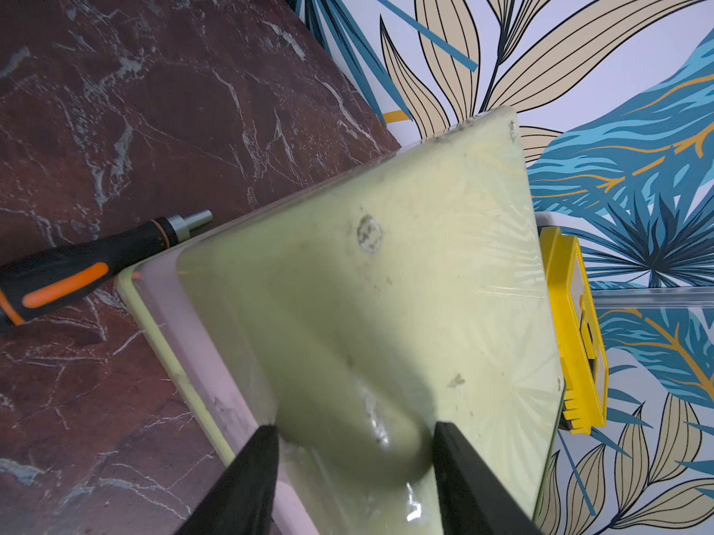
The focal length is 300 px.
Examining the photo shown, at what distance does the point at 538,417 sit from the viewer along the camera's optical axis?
0.597 ft

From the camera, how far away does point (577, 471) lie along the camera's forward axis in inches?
26.41

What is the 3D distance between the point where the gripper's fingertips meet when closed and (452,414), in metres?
0.038

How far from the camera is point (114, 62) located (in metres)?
0.233

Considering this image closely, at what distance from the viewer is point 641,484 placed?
23.66 inches

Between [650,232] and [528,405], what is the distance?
1.967 feet

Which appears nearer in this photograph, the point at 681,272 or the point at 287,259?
the point at 287,259

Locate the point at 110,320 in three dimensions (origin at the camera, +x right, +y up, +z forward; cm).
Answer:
(-18.2, -3.6, 21.9)

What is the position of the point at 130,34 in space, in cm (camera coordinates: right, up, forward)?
(-18.5, 17.9, 24.2)

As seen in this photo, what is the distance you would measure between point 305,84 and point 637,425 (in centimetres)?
88.3

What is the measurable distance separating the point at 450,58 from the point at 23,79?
15.82 inches

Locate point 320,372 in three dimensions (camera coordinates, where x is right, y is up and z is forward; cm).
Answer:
(-1.0, -2.6, 8.0)

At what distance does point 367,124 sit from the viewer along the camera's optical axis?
1.440 ft

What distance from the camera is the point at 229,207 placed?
28.8 cm

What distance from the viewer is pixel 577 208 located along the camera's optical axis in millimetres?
542

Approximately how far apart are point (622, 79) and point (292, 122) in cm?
38.5

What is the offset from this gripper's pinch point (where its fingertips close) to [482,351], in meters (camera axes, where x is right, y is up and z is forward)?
(0.054, 0.016, 0.033)

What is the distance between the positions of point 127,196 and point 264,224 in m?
0.228

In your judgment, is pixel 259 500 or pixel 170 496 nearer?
pixel 259 500

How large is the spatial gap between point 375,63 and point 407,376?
42.1 cm

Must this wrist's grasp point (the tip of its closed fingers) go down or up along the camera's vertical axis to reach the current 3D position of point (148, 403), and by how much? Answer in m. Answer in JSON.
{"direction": "down", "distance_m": 0.049}

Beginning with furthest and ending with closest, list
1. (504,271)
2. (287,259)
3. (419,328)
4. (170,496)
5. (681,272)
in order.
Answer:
(681,272) > (170,496) > (504,271) > (419,328) > (287,259)

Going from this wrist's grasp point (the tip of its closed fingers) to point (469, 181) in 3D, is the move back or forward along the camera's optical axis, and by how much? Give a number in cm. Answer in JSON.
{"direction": "forward", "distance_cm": 3.0}

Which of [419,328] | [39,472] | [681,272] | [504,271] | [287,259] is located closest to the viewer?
[287,259]

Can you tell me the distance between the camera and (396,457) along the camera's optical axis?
3.54 inches

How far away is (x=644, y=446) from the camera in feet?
2.032

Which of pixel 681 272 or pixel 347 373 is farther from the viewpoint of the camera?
pixel 681 272
